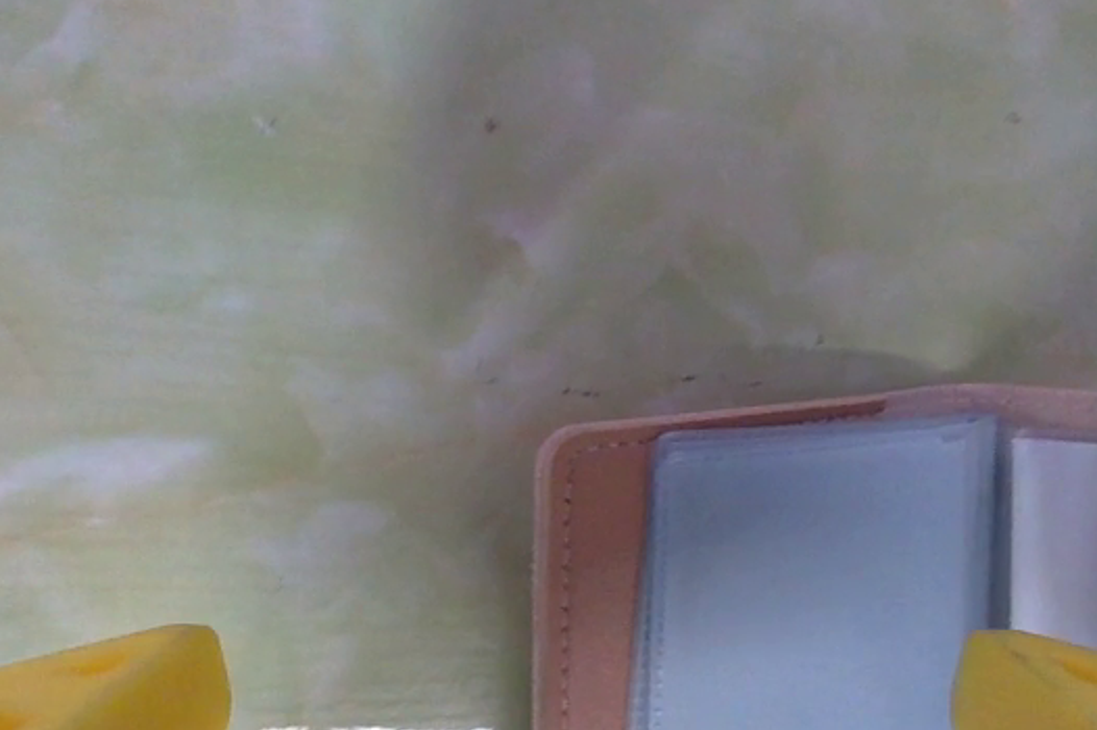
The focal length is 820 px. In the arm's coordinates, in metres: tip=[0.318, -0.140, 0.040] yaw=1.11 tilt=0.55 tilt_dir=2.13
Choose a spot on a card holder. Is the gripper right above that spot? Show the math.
Card holder: pixel (818, 560)
Going straight down, the gripper lands at: (534, 555)
Gap right in the image ≈ 0.038 m
Gap up in the image ≈ 0.001 m
Image right, in the arm's axes = (cos(yaw), sin(yaw)) = (cos(1.11), sin(1.11)) = (0.445, 0.896)
Image up, in the arm's axes = (-sin(yaw), cos(yaw)) = (-0.896, 0.445)
Move = gap right * image right + gap up * image up = 0.038 * (0.445, 0.896) + 0.001 * (-0.896, 0.445) = (0.016, 0.034) m
Target = tip + move = (0.318, -0.140) + (0.016, 0.034) = (0.334, -0.106) m
Length of the move = sqrt(0.016^2 + 0.034^2) = 0.038 m
Lined up (within 0.02 m)? 0.038 >= 0.02, so no
